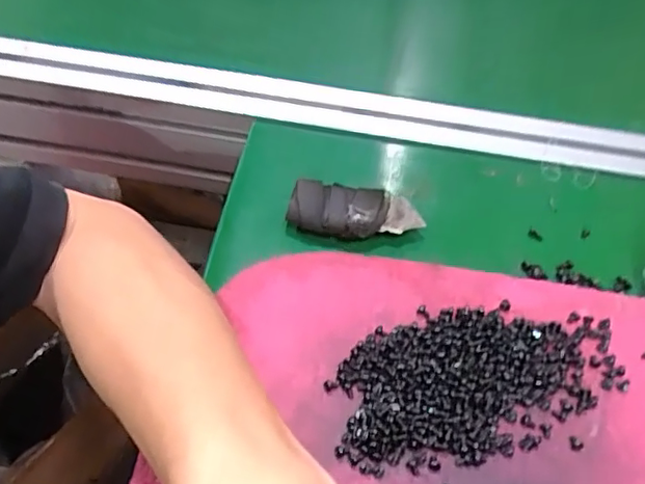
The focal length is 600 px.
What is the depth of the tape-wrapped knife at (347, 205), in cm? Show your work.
Edge pixels: (287, 206), (426, 225)
Physical size across the line of sight ≈ 7.7 cm
Size in the image = sqrt((426 - 287)^2 + (225 - 206)^2) = 140 px
Distance = focal length * physical size / size in the image = 600 * 7.7 / 140 = 33.0 cm
